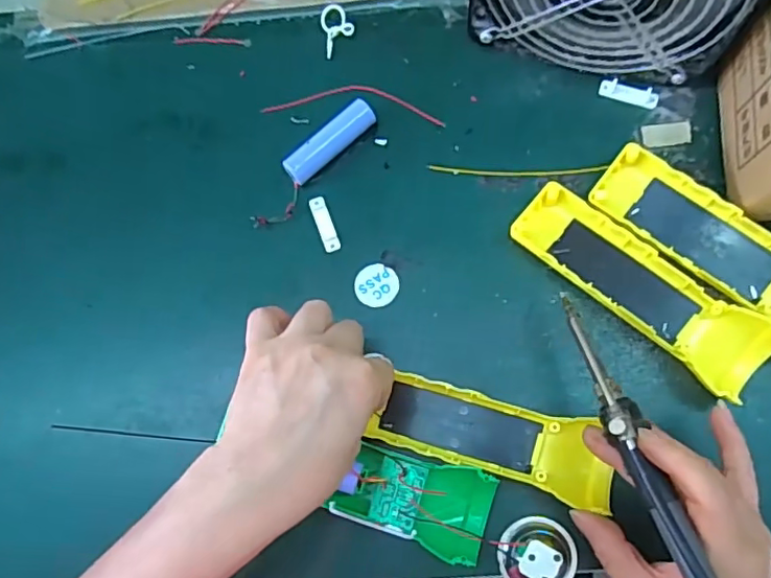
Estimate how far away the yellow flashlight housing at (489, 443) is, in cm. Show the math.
Edges: (388, 399), (613, 474)
True span ≈ 13.7 cm
Span in the image = √((613 - 388)² + (474 - 399)²) = 237 px
Focal length ≈ 610 px
Depth = focal length × true span / span in the image = 610 × 13.7 / 237 = 35.3 cm
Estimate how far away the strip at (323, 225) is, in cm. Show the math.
Edges: (314, 197), (334, 252)
True span ≈ 3.8 cm
Span in the image = √((334 - 314)² + (252 - 197)²) = 59 px
Depth = focal length × true span / span in the image = 610 × 3.8 / 59 = 39.3 cm
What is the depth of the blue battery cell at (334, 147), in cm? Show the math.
Edges: (288, 177), (371, 106)
True span ≈ 7.0 cm
Span in the image = √((371 - 288)² + (177 - 106)²) = 109 px
Depth = focal length × true span / span in the image = 610 × 7.0 / 109 = 39.2 cm
